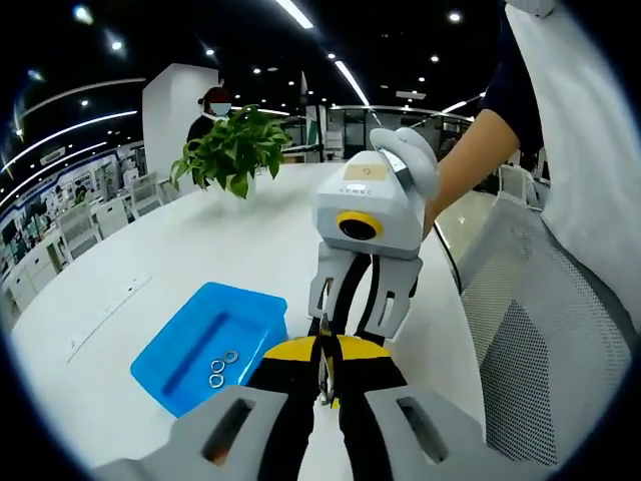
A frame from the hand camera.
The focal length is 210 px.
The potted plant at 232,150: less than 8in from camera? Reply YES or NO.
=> NO
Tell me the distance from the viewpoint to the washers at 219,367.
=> 18.6cm
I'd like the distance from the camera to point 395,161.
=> 11.9cm
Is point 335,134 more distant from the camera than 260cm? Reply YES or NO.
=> YES
